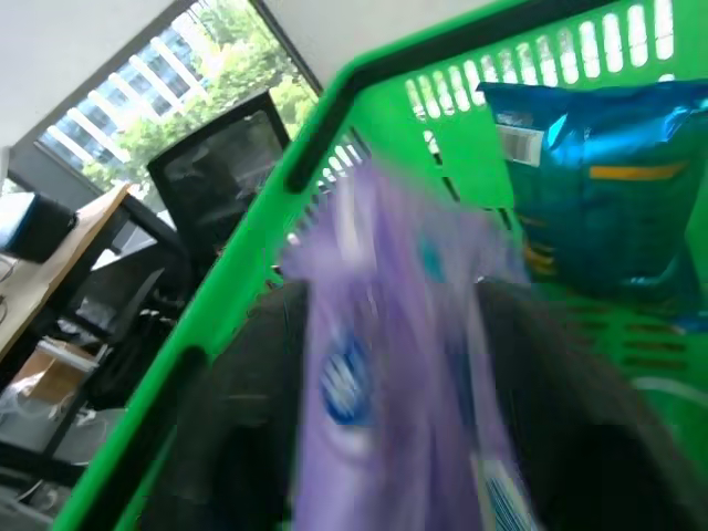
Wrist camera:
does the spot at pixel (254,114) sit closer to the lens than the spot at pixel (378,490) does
No.

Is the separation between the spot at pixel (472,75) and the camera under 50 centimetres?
Yes.

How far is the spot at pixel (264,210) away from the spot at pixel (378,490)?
Approx. 18.8 centimetres.

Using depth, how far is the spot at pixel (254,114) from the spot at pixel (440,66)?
Approx. 76.1 centimetres.

